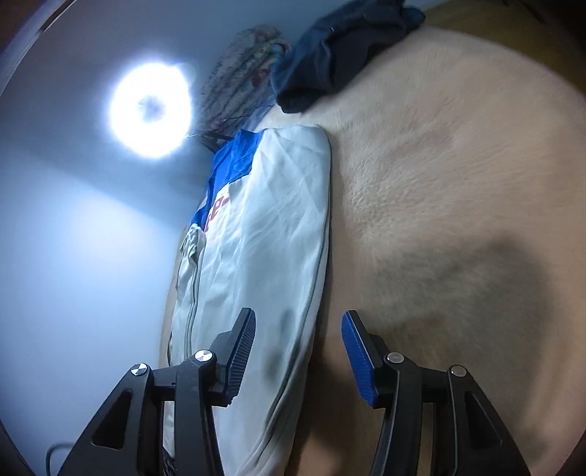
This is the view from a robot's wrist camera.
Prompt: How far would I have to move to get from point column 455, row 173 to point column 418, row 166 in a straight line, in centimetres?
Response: around 2.6 centimetres

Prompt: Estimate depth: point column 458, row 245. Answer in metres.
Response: around 0.084 metres

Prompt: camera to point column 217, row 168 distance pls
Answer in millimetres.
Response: around 626 millimetres

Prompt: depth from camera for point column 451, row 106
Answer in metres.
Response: around 0.101 metres

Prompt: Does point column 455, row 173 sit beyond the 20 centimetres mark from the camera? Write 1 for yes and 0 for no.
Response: 0

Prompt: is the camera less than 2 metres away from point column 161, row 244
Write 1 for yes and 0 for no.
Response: 1

